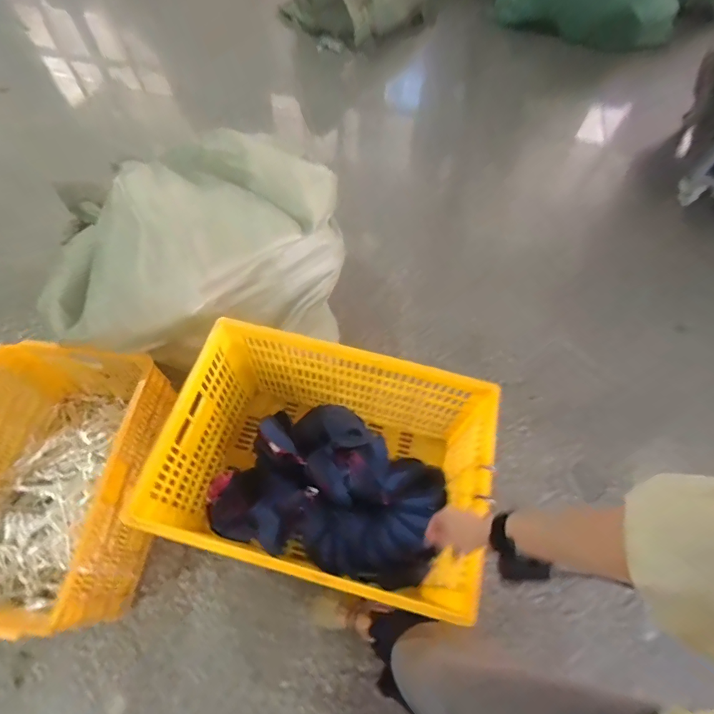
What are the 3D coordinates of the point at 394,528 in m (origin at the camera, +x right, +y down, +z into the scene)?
(0.082, 0.379, 0.915)

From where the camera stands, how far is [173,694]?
986mm

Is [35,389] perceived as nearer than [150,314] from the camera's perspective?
No

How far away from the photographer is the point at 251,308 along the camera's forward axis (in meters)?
1.34

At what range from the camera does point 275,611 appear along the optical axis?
41.99 inches

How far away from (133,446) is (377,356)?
0.64 metres

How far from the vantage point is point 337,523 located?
927 mm

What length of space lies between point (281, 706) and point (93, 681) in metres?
0.45

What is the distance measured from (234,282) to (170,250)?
0.17 metres

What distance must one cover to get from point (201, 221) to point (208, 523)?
76.9cm

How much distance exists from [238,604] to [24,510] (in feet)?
1.89

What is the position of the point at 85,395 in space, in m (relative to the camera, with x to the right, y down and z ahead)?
(-0.843, 0.119, 1.286)

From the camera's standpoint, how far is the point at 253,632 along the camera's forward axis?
1.05m

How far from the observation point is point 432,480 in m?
0.98

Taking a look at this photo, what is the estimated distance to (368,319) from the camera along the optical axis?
1.47 metres

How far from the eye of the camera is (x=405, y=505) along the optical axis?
3.028 ft

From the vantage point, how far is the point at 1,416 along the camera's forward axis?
3.497ft

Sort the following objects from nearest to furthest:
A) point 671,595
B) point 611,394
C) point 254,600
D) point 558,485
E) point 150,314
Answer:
point 671,595
point 150,314
point 254,600
point 558,485
point 611,394

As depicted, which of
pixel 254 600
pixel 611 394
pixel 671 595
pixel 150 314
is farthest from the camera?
pixel 611 394

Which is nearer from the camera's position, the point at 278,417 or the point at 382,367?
the point at 382,367

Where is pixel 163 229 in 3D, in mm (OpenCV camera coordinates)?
(-443, -293, 949)

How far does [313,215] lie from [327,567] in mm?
895

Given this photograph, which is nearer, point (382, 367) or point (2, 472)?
point (382, 367)
